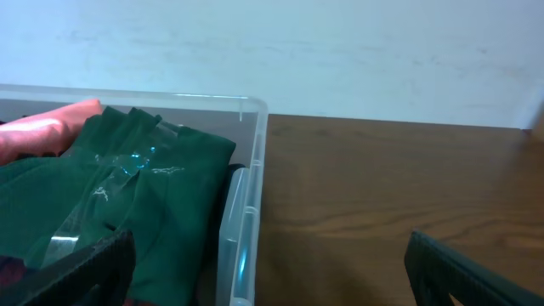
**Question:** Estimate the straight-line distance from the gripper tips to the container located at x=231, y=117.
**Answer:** roughly 9.9 inches

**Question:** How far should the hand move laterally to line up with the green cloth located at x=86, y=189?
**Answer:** Should be 4.5 inches left.

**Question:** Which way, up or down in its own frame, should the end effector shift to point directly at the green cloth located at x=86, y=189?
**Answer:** You'd move down.

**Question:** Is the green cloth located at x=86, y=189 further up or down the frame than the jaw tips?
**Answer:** In the frame, the green cloth located at x=86, y=189 appears further up.

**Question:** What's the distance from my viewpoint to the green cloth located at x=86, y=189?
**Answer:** It's 6.7 inches away.

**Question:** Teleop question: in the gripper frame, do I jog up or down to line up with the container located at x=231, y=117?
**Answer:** You'd move down.

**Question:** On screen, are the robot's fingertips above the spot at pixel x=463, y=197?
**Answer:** No.

